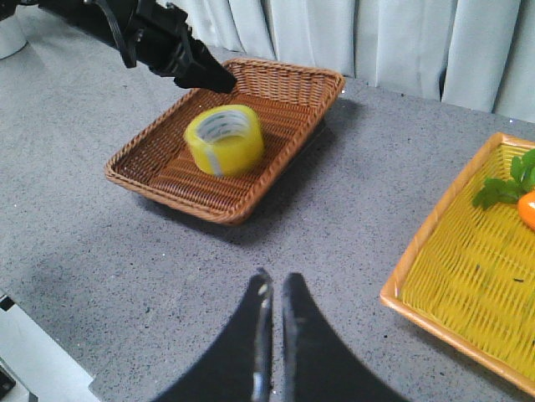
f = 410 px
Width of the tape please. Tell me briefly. 107 millimetres or so.
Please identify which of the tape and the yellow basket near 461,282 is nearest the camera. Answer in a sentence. Pretty sure it's the yellow basket.
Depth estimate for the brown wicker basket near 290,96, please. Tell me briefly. 713 millimetres.
